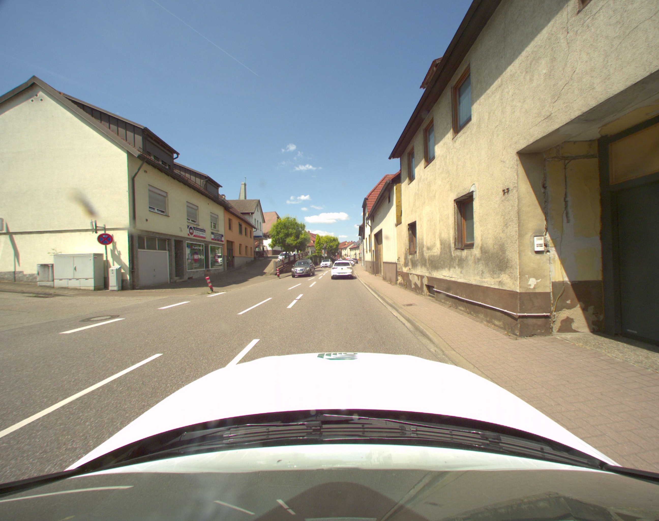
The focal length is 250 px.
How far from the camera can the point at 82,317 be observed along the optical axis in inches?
295

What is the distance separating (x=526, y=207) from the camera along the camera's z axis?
13.5 ft

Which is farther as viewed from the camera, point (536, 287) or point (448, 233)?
point (448, 233)

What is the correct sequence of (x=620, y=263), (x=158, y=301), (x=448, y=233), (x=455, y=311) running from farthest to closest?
(x=158, y=301) → (x=448, y=233) → (x=455, y=311) → (x=620, y=263)

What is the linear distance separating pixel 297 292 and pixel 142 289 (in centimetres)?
879

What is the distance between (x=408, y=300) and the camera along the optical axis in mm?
7853

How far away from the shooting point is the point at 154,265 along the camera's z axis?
49.0 ft

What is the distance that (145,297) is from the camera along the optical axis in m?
11.4

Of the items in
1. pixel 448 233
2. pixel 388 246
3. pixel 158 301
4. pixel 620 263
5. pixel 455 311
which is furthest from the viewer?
pixel 388 246

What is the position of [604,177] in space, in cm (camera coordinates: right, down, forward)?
(432, -128, 394)

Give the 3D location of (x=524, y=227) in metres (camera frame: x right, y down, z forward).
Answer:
(3.19, -0.53, 4.13)

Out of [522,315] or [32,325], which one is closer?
[522,315]

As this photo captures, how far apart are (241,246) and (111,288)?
20.0 metres

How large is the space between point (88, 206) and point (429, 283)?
16.5m

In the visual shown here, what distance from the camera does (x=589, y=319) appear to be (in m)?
4.12

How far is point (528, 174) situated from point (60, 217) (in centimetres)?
1926

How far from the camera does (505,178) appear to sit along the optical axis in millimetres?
4333

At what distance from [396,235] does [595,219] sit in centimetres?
814

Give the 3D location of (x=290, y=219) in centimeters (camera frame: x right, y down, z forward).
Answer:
(-567, -512, 3239)

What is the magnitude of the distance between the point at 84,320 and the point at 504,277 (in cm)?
1058

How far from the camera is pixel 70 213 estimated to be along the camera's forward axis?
41.4 ft

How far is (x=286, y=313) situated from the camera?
286 inches

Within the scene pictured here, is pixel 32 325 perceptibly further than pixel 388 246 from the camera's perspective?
No
